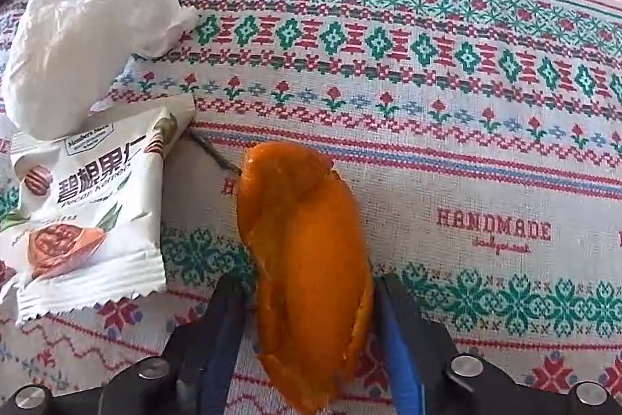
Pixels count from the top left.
[INFO] orange peel (x, y): x=308, y=247
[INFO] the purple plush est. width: not in view
